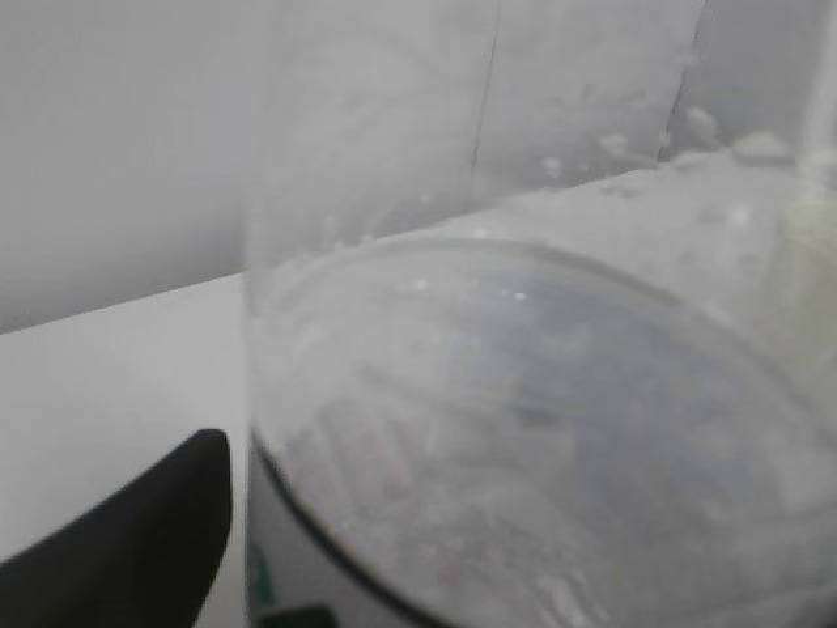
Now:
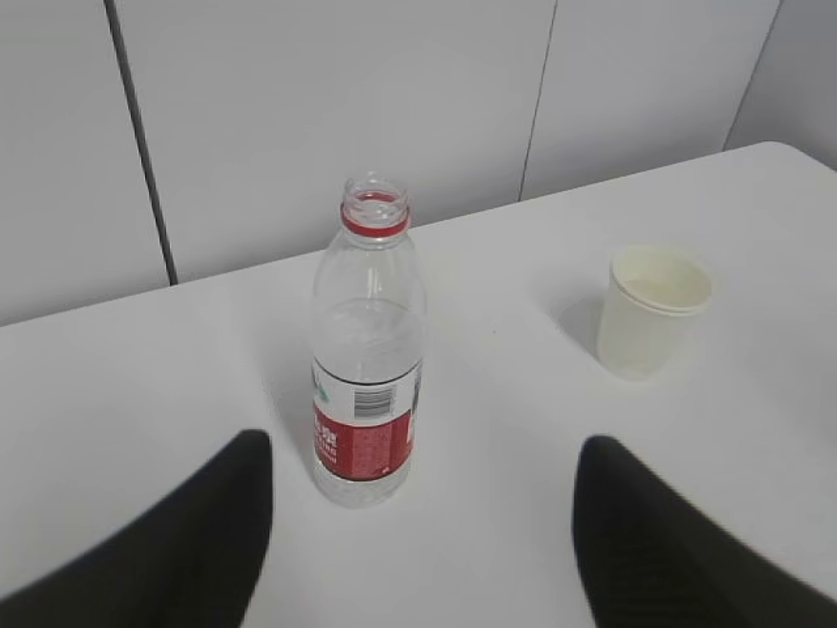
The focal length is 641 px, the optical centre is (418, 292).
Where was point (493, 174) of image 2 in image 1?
[432, 174]
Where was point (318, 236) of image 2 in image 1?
[149, 271]
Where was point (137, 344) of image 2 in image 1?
out of view
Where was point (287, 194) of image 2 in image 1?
[77, 175]
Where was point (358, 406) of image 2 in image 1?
out of view
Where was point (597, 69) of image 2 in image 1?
[556, 26]
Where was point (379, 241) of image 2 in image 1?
out of view
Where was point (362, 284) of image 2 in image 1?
out of view
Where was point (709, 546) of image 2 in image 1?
on the gripper
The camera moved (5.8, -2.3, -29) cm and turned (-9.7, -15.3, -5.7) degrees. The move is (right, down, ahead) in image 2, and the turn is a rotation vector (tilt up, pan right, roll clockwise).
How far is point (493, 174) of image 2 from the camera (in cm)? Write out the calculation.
In image 1: (432, 174)
Lens distortion: small
Without the rotation = (432, 174) rotated by (9.7, 15.3, 5.7) degrees = (633, 59)
Disparity in x = 633 - 493 = 140 px
Pixels from centre = 633 - 418 = 215 px
Depth = (focal length * move right - pixels from centre * move ahead) / disparity = (641 * 5.8 - 215 * (-29)) / 140 = (3717.8 - (-6235)) / 140 = 9952.8 / 140 = 71.1 cm
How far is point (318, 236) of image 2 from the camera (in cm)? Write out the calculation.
In image 1: (149, 271)
Lens distortion: small
Without the rotation = (149, 271) rotated by (9.7, 15.3, 5.7) degrees = (339, 148)
Disparity in y = 148 - 236 = -88 px
Pixels from centre = 148 - 292 = -144 px
Depth = (focal length * move down - pixels from centre * move ahead) / disparity = (641 * (-2.3) - (-144) * (-29)) / (-88) = (-1474.3 - 4176) / (-88) = -5650.3 / (-88) = 64.2 cm
